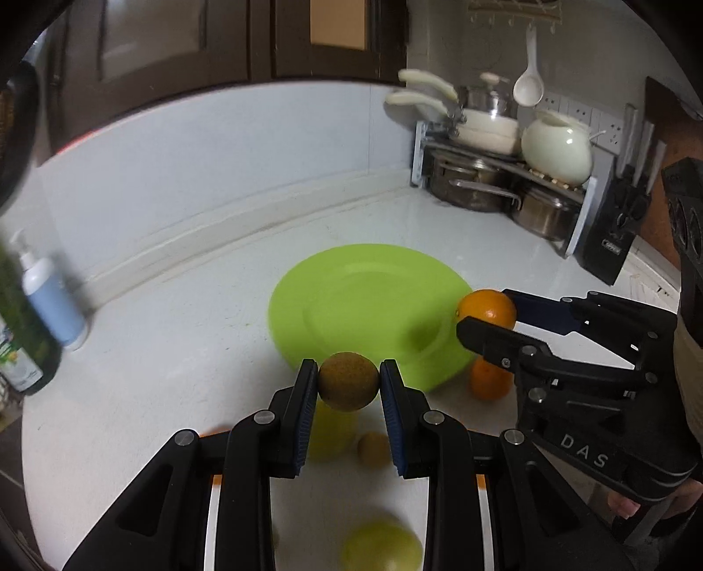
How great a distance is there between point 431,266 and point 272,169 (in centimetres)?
30.0

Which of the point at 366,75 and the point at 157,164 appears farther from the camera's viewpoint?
the point at 366,75

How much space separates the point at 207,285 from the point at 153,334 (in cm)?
10.1

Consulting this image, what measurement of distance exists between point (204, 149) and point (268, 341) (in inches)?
11.65

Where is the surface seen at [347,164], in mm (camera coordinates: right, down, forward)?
(-3, -264, 488)

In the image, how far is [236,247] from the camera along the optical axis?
1.300ft

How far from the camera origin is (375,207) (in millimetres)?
507

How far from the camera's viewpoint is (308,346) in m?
0.236

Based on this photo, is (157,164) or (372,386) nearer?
(372,386)

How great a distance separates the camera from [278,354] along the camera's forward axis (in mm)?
246

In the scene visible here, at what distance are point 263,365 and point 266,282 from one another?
0.127 metres

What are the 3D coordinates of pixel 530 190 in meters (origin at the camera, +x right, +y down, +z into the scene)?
(0.367, -0.217, 0.422)

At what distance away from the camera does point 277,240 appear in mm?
409

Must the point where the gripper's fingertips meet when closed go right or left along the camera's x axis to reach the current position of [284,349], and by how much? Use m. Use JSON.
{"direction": "left", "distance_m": 0.055}

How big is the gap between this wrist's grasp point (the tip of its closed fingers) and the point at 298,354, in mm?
105

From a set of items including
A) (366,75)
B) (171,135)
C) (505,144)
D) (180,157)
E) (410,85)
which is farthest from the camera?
(410,85)

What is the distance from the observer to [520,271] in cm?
35.4

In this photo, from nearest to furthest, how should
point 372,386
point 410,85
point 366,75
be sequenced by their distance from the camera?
1. point 372,386
2. point 366,75
3. point 410,85

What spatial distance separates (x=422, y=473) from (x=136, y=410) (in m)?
0.264

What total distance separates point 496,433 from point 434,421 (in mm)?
164

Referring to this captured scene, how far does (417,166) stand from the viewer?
0.561m

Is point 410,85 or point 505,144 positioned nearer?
point 505,144

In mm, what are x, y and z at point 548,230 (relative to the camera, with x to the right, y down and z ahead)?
(413, -139, 433)

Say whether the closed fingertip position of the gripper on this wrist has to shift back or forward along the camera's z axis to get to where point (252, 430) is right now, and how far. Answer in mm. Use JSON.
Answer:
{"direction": "back", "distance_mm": 63}

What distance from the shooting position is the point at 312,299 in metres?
0.291

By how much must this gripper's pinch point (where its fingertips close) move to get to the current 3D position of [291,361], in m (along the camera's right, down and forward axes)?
(-0.047, 0.018, 0.087)

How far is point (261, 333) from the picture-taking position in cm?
26.6
